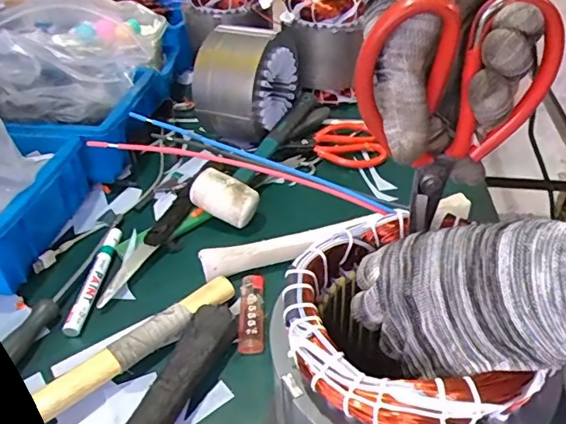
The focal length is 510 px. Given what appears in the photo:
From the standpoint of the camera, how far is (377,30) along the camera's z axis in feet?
0.723

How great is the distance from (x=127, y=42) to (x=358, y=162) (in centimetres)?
38.9

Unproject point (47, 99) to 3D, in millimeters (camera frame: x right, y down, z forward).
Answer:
(-281, -134, 606)

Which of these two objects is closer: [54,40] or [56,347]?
[56,347]

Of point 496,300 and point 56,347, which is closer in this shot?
point 496,300

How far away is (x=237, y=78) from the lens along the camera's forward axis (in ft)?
2.151

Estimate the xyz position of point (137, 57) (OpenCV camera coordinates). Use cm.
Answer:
(-20.0, -21.3, 69.6)

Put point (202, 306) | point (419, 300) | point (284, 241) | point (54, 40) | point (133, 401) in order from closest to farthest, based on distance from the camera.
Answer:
point (419, 300), point (133, 401), point (202, 306), point (284, 241), point (54, 40)

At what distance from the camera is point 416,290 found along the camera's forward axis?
24.7 cm

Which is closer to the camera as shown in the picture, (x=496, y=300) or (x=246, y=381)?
(x=496, y=300)

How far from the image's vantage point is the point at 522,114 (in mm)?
254

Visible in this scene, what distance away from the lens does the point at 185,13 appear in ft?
2.571

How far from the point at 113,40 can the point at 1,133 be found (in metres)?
0.281

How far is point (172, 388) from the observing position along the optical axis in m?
0.397

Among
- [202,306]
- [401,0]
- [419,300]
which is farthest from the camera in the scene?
[202,306]

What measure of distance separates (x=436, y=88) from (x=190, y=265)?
1.206 feet

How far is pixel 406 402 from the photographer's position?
0.225 m

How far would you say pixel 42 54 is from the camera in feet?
1.837

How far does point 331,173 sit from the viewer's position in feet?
2.178

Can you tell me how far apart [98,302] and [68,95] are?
0.273 metres

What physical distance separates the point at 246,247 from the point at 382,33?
326 mm

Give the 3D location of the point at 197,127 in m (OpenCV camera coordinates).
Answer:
(-0.128, -0.126, 0.756)

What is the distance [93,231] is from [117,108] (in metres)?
0.158
